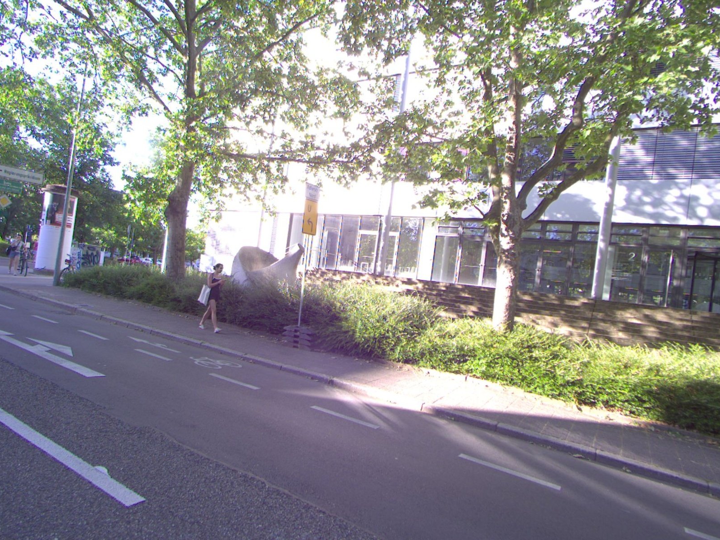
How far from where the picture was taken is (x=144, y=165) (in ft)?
61.1

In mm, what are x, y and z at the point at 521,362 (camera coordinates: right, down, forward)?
(2839, 1574, 7959)

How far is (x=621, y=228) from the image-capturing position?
62.2ft

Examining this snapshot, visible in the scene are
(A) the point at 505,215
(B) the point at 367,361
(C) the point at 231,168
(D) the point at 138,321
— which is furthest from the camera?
(C) the point at 231,168

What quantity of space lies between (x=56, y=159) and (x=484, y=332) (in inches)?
1627

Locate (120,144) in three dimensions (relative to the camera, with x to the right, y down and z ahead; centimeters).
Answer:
(-750, -378, 1364)

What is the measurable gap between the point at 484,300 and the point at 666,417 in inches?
363

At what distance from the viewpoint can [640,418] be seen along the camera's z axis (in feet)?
23.2

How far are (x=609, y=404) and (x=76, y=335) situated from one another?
31.1 ft

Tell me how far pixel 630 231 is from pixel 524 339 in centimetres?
1791

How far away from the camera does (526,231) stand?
28.5ft

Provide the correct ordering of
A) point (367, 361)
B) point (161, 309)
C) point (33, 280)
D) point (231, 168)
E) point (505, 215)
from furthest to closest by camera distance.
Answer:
point (33, 280), point (231, 168), point (161, 309), point (367, 361), point (505, 215)

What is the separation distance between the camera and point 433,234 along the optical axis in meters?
23.8

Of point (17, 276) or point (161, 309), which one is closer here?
point (161, 309)

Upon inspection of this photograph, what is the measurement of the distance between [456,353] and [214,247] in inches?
999

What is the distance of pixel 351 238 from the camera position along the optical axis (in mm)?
33780

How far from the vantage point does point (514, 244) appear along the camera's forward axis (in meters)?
8.50

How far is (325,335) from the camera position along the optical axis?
9698 mm

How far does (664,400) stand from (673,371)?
2.04 ft

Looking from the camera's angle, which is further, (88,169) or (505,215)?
(88,169)

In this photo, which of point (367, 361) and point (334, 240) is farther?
point (334, 240)

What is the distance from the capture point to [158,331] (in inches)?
384

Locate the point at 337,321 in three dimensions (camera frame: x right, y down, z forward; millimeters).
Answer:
(-496, 1111, 9777)
